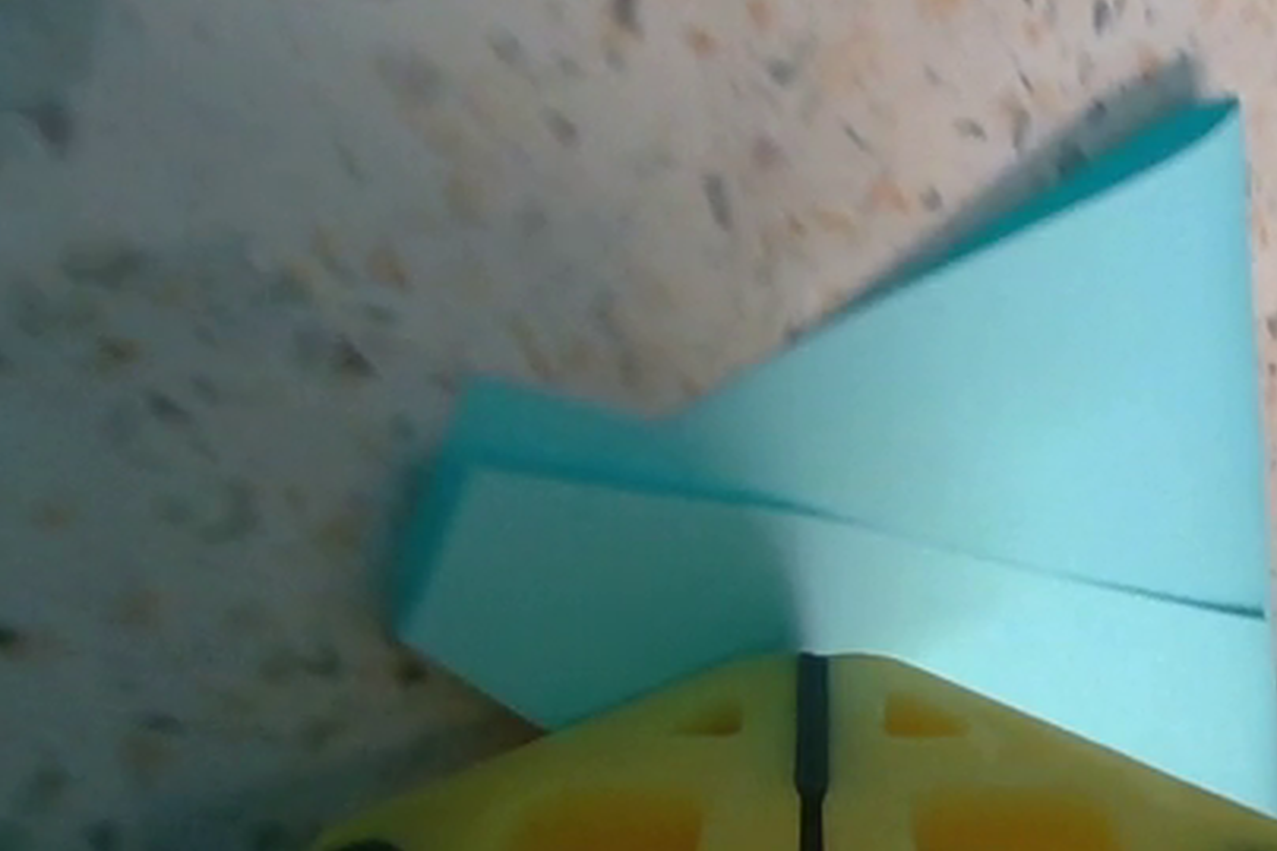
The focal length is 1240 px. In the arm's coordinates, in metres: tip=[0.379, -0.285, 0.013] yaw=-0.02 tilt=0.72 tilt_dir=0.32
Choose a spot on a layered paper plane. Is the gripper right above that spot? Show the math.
Layered paper plane: pixel (1019, 422)
Where the gripper would land: (789, 695)
Error right in the image ≈ 0.022 m
Error up in the image ≈ 0.017 m
Image right, in the arm's axes = (cos(yaw), sin(yaw)) = (cos(-0.02), sin(-0.02)) = (1.000, -0.020)
Image up, in the arm's axes = (-sin(yaw), cos(yaw)) = (0.020, 1.000)
Move = error right * image right + error up * image up = 0.022 * (1.000, -0.020) + 0.017 * (0.020, 1.000) = (0.022, 0.017) m
New position = tip + move = (0.379, -0.285) + (0.022, 0.017) = (0.401, -0.268) m
Length of the move = sqrt(0.022^2 + 0.017^2) = 0.028 m
Lined up (within 0.02 m)? 0.028 >= 0.02, so no
